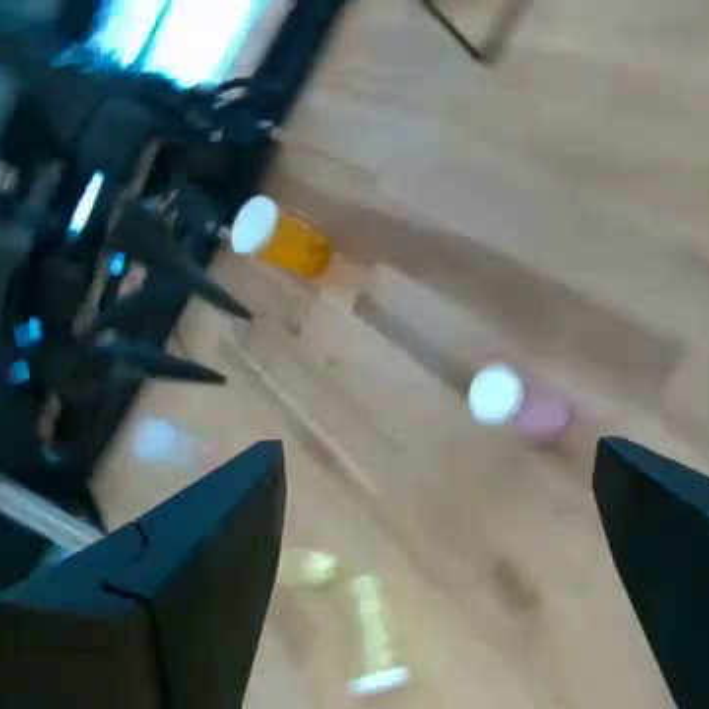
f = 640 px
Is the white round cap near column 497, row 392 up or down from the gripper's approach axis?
down
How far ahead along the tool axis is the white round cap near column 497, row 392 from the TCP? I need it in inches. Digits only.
7.1
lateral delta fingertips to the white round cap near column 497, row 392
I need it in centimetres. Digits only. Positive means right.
4.0
